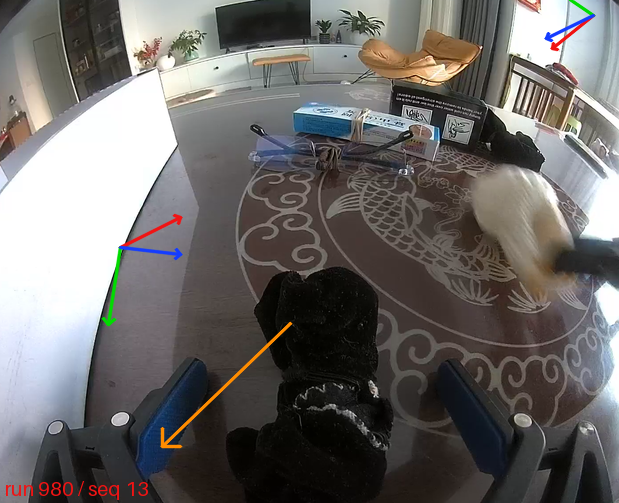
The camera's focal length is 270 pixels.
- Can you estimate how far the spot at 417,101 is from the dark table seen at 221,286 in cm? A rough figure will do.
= 25
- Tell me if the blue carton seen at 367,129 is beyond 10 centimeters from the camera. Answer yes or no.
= Yes
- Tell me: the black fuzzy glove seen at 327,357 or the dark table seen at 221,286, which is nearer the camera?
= black fuzzy glove
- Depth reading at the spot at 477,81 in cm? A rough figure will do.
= 177
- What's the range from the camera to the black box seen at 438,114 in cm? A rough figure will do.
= 24
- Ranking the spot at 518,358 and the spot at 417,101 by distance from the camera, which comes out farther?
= spot at 417,101
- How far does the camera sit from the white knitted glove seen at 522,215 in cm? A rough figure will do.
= 12
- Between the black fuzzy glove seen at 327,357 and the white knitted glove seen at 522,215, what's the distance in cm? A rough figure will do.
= 13
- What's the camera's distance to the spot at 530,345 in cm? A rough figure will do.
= 11
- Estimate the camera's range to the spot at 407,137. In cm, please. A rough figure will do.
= 22
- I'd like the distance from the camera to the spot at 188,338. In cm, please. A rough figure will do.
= 13
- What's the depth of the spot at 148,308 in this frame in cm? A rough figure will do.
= 14
